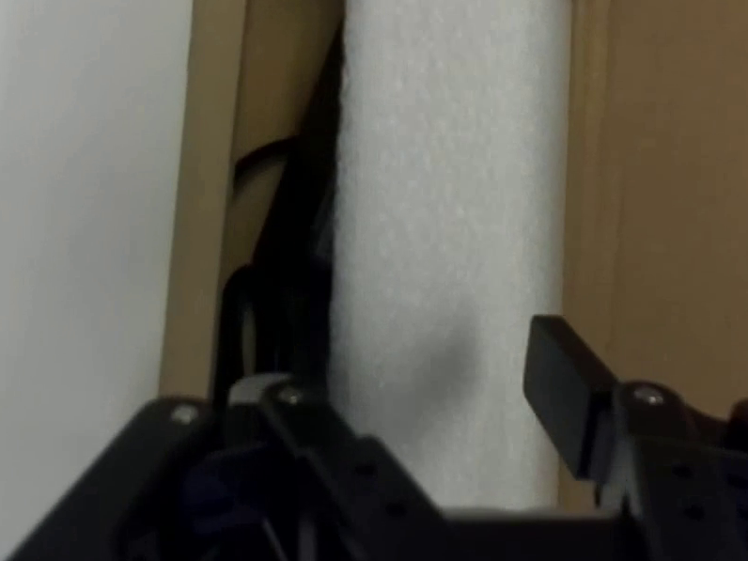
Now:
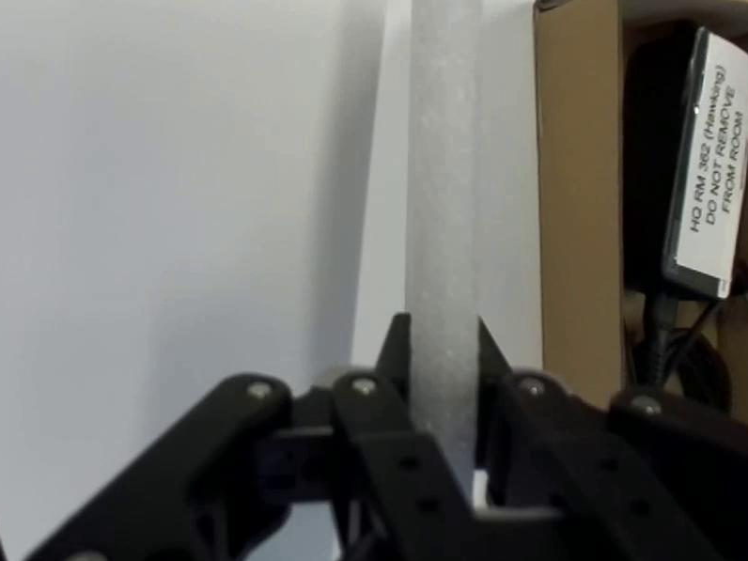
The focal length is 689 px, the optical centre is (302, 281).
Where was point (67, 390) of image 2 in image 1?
out of view
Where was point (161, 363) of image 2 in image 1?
out of view
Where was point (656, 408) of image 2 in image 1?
on the gripper
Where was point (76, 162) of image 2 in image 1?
out of view
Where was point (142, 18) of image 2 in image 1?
out of view
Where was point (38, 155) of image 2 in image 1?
out of view
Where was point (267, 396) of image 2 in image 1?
on the gripper
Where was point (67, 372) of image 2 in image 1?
out of view
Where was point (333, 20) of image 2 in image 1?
out of view
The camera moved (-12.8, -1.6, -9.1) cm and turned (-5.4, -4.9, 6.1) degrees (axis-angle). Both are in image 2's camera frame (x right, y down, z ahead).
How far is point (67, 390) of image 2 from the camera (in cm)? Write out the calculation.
Match in image 1: out of view, so can't triangulate
Estimated depth ≈ 22.4 cm
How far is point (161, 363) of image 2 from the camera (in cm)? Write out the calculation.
Match in image 1: out of view, so can't triangulate
Estimated depth ≈ 23.7 cm
